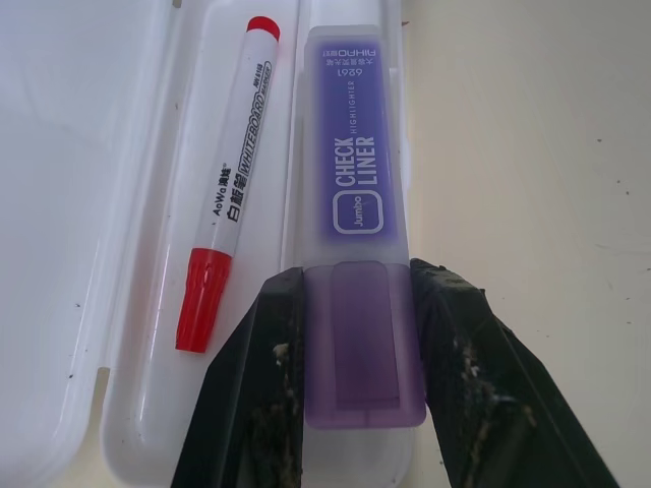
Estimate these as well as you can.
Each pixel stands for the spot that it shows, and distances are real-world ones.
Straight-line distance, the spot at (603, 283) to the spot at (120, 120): 18.5 cm.
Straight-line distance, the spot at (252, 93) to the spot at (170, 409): 11.3 cm.
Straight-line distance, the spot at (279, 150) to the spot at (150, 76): 6.1 cm.
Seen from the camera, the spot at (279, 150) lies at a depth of 14.8 cm.
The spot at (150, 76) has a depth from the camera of 15.5 cm.
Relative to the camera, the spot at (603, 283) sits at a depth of 13.2 cm.
